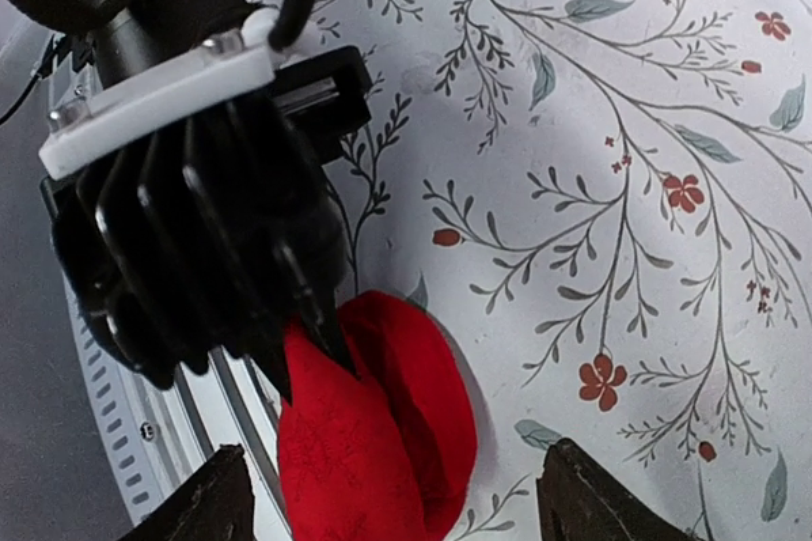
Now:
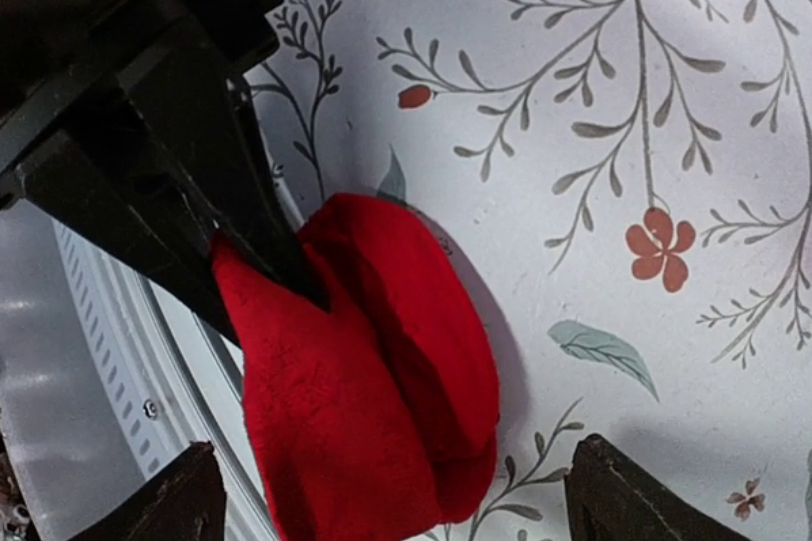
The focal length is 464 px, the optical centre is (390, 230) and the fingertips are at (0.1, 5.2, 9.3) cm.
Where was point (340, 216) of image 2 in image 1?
[372, 310]
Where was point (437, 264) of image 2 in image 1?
[446, 362]
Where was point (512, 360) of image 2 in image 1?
[486, 441]
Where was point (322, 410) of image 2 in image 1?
[354, 453]
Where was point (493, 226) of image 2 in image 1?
[488, 347]
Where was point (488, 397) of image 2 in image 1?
[466, 465]
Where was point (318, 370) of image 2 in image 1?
[357, 425]
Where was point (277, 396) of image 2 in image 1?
[319, 440]
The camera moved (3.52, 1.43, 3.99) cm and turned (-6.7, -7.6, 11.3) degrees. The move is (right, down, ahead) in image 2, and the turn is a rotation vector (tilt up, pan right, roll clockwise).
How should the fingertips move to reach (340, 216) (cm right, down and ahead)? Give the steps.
Match in image 1: (372, 310)
Lens distortion: small
Without the rotation = (372, 310) rotated by (6.7, 7.6, -11.3) degrees = (444, 251)
Parallax in x = 444 - 340 = 104 px
Pixels from centre = 444 - 390 = 54 px
Depth = (focal length × move right - pixels from centre × move ahead) / parallax = (464 × 3.52 - 54 × 3.99) / 104 = (1633.28 - 215.46) / 104 = 1417.82 / 104 = 13.6 cm
Right of the camera = (x - centre x) × depth / focal length = (340 - 390) × 13.6 / 464 = -1.5 cm
Down from the camera = (y - centre y) × depth / focal length = (216 - 230) × 13.6 / 464 = -0.4 cm
From the fingertips = (right, down, depth) - fingertips = (-1.5, -0.4, 13.6) - (0.1, 5.2, 9.3) = (-1.6, -5.6, 4.3) cm
Would the fingertips close on that exact spot? no
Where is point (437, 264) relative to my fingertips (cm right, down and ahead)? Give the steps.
Match in image 1: (446, 362)
Lens distortion: small
Without the rotation = (446, 362) rotated by (6.7, 7.6, -11.3) degrees = (527, 289)
Parallax in x = 527 - 437 = 90 px
Pixels from centre = 527 - 390 = 137 px
Depth = (focal length × move right - pixels from centre × move ahead) / parallax = (464 × 3.52 - 137 × 3.99) / 90 = (1633.28 - 546.63) / 90 = 1086.65 / 90 = 12.1 cm
Right of the camera = (x - centre x) × depth / focal length = (437 - 390) × 12.1 / 464 = 1.2 cm
Down from the camera = (y - centre y) × depth / focal length = (264 - 230) × 12.1 / 464 = 0.9 cm
From the fingertips = (right, down, depth) - fingertips = (1.2, 0.9, 12.1) - (0.1, 5.2, 9.3) = (1.1, -4.3, 2.8) cm
Would the fingertips close on that exact spot? no
